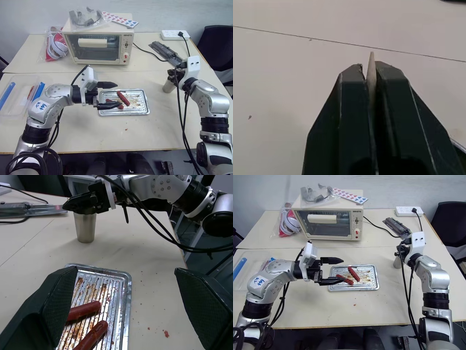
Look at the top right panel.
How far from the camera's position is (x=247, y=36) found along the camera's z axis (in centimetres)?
23.7

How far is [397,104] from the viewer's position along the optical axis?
0.227 ft

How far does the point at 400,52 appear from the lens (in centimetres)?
22.7

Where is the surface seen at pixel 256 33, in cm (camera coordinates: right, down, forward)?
(-8.3, -4.8, 23.9)

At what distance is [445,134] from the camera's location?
0.065 metres

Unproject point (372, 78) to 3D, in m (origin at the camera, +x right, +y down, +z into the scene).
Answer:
(0.007, -0.003, 0.085)

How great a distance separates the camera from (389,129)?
0.214ft

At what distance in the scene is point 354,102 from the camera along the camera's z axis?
6.9 centimetres

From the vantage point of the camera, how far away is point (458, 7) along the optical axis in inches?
10.59

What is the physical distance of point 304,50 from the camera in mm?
227

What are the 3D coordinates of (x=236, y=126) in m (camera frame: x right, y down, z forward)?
(-0.076, 0.026, 0.189)

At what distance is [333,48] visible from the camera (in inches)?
8.98
